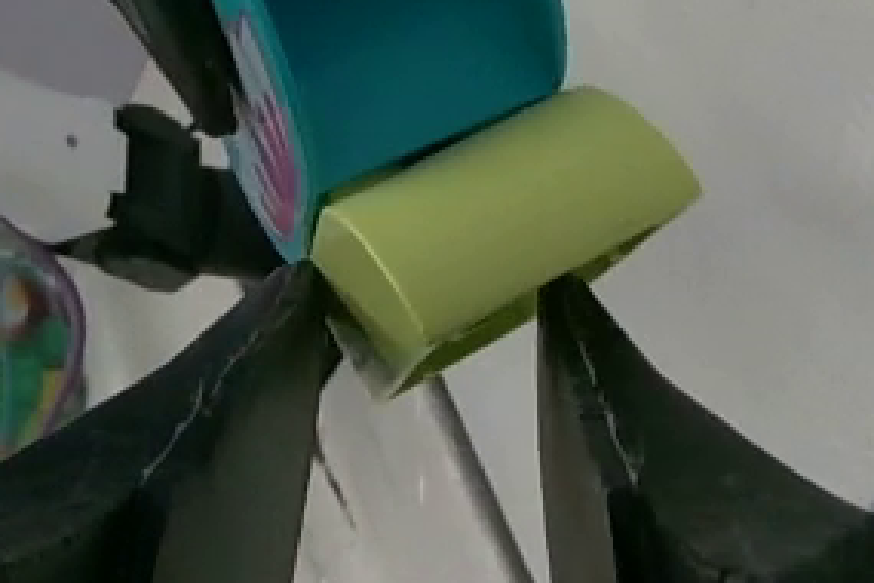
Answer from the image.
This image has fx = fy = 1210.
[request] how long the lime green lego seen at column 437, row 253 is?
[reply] approx. 37 mm
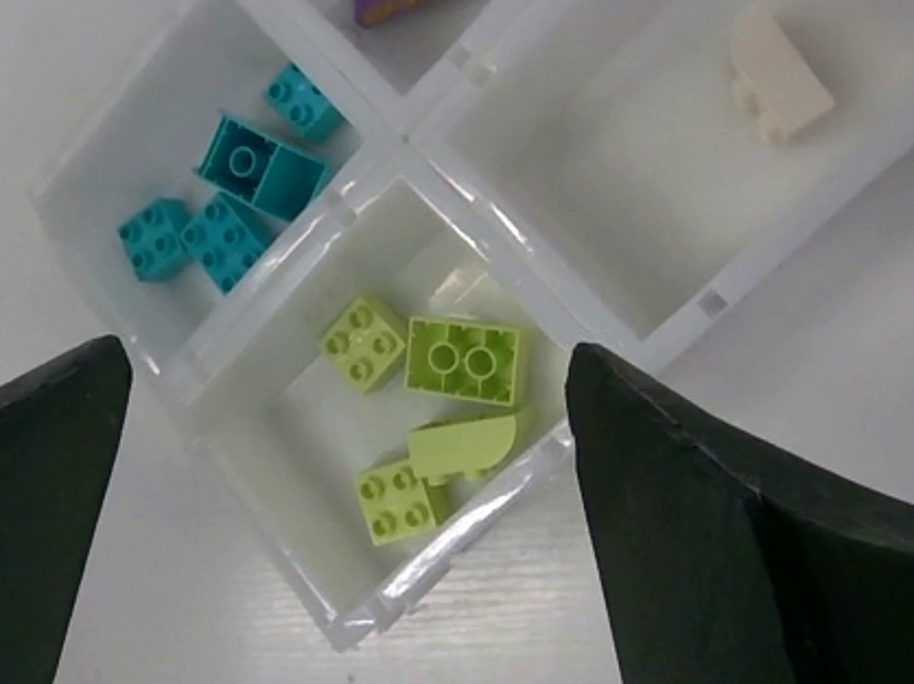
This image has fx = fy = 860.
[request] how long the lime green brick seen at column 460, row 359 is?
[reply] approx. 50 mm
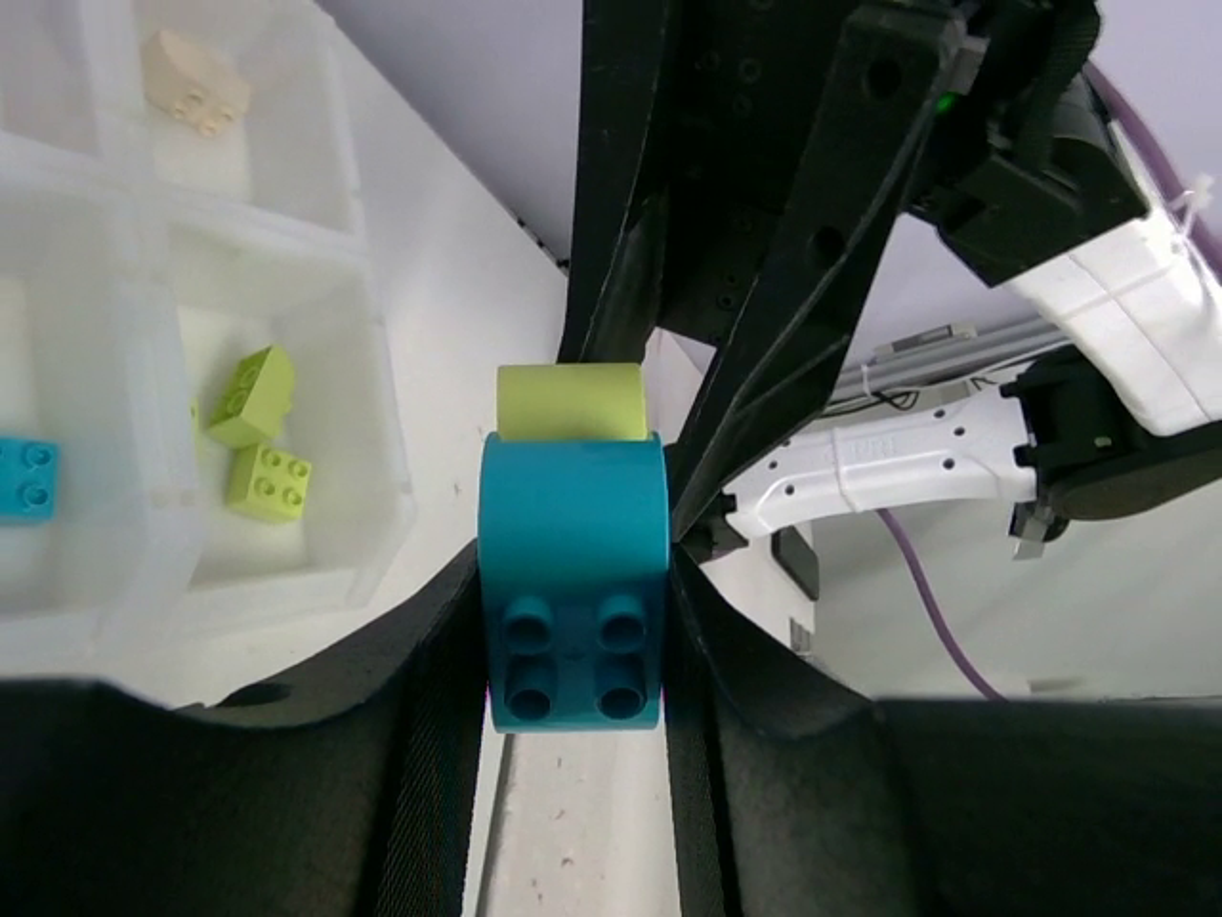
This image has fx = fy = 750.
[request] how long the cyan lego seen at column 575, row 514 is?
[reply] approx. 51 mm
